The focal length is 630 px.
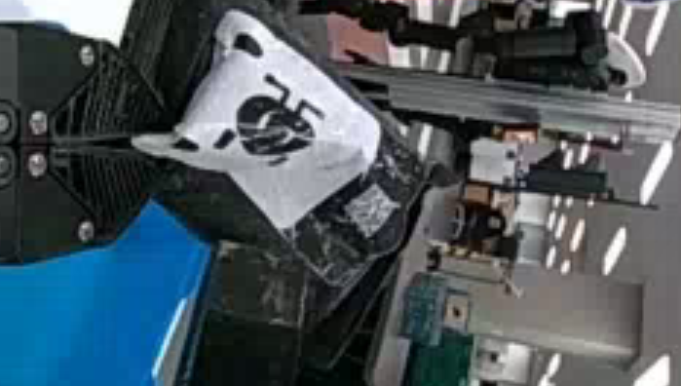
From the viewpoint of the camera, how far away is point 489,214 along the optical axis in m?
8.573

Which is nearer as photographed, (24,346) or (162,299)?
(24,346)

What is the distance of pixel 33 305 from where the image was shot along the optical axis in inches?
21.31

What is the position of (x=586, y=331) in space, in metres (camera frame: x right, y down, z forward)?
(2.379, 1.341, 6.147)

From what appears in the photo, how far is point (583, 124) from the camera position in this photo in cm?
184.2

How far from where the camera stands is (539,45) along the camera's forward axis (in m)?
1.749

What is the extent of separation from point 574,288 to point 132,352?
21.044 feet

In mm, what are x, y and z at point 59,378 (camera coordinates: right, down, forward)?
(-246, 162, 576)

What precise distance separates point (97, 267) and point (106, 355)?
0.263ft

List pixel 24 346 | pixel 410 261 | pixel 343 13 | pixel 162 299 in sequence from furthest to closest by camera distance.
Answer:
1. pixel 410 261
2. pixel 343 13
3. pixel 162 299
4. pixel 24 346

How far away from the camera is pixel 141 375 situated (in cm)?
58.9

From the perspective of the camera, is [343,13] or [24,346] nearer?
[24,346]

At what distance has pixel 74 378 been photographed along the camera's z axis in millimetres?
580

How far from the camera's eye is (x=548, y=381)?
772.6 cm

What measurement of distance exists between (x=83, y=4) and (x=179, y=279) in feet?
0.880

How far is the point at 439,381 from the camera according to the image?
10.841 feet

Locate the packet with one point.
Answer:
[363, 220]

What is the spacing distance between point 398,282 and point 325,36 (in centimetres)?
98.1
